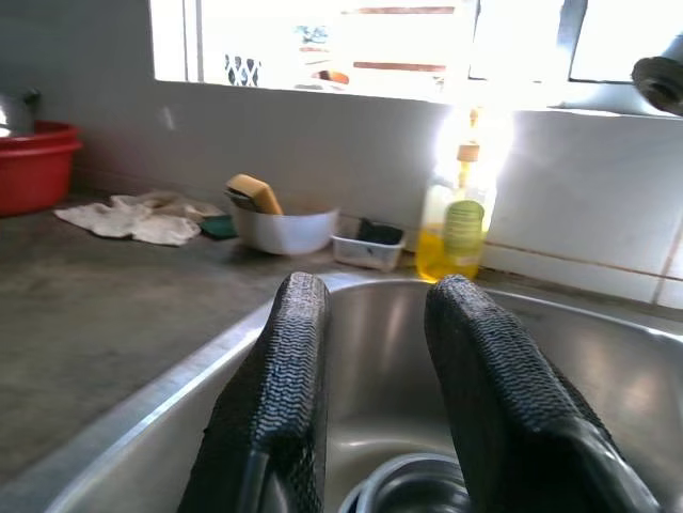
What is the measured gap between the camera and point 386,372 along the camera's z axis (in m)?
0.46

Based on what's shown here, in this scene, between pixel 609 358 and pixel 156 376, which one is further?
pixel 609 358

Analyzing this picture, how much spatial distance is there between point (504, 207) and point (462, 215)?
8.0 centimetres

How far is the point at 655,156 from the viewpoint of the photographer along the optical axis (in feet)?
1.40

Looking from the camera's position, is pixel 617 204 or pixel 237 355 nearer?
pixel 237 355

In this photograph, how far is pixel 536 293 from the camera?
0.47 m

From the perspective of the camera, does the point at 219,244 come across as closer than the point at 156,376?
No

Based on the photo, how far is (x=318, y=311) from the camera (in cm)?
8.2

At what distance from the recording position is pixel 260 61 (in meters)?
0.84

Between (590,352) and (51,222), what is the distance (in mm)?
674

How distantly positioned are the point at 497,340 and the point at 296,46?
84.4 centimetres

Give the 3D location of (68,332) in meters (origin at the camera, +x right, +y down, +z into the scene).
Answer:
(-0.209, 0.063, 0.331)

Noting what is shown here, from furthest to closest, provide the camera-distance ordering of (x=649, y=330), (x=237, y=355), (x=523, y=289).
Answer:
(x=523, y=289), (x=649, y=330), (x=237, y=355)

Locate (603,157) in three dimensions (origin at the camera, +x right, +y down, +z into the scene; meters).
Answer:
(0.269, -0.096, 0.444)

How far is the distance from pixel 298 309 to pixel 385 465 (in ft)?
1.06

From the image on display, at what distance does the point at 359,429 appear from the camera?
17.79 inches

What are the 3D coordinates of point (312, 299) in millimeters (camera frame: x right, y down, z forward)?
(-6, 10, 85)

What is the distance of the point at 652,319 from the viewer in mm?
434

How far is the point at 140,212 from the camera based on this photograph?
0.63m

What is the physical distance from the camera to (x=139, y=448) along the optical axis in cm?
23.5

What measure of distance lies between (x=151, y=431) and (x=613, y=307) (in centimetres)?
44.5

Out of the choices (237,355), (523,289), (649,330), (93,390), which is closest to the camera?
(93,390)

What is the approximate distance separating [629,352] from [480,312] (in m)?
0.43
